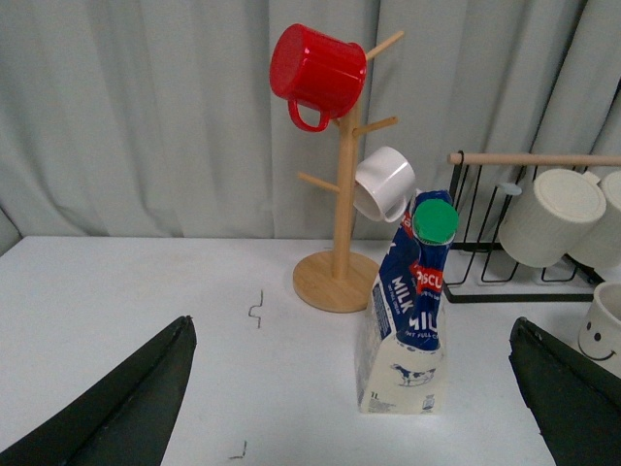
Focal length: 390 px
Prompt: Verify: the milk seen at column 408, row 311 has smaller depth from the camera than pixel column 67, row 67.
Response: yes

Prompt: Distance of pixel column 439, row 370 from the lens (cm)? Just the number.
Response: 30.9

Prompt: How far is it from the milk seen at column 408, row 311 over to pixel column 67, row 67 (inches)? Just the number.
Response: 18.1

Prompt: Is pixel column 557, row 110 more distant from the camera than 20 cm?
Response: yes

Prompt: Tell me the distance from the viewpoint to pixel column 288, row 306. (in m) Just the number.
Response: 0.489

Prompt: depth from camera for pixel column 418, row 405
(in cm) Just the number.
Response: 34.9

